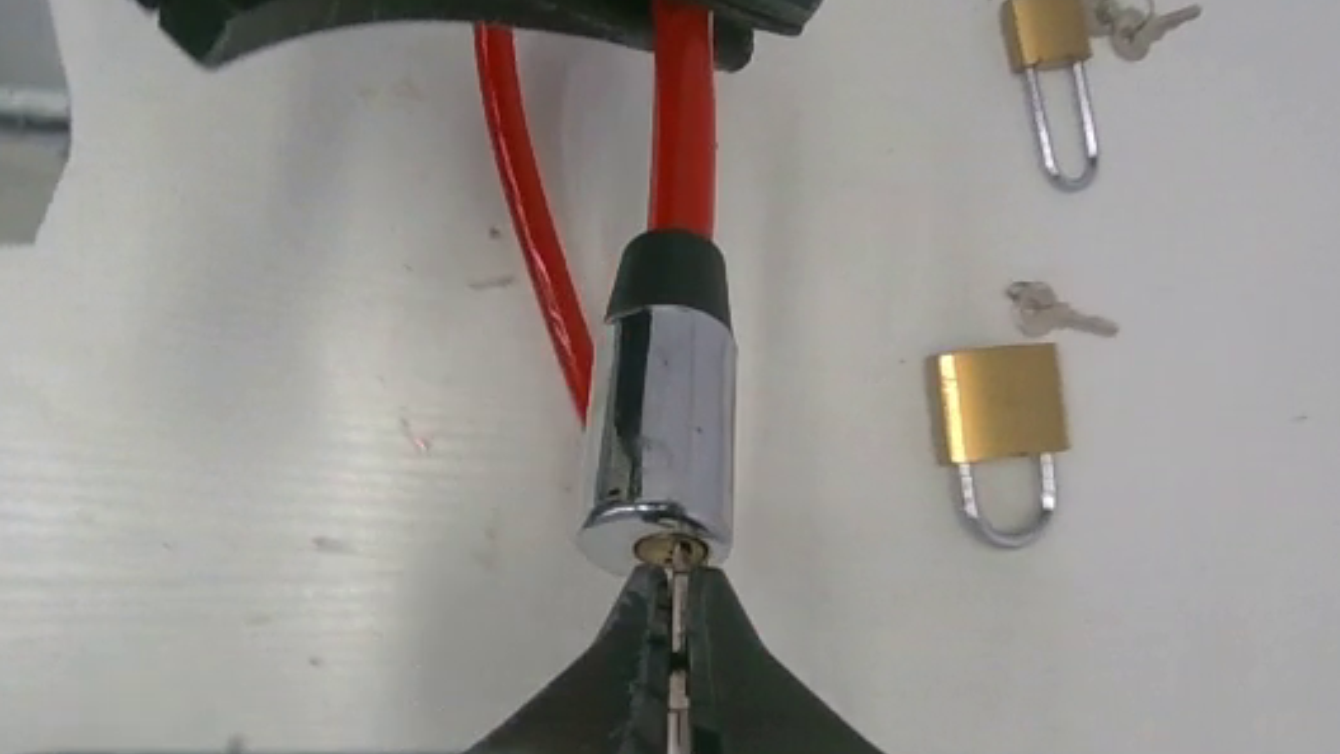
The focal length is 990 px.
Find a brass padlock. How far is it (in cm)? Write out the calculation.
Position in the image: (1001, 402)
Endpoints: (994, 349), (1018, 546)
Size in pixels = sqrt((1018 - 994)^2 + (546 - 349)^2) = 198 px
Physical size: about 7.2 cm
Depth = focal length * physical size / size in pixels = 990 * 7.2 / 198 = 36.0 cm
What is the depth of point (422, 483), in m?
0.312
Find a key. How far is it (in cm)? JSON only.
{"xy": [1039, 313], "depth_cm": 36.6}
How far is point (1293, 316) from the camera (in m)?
0.394
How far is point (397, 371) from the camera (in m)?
0.312
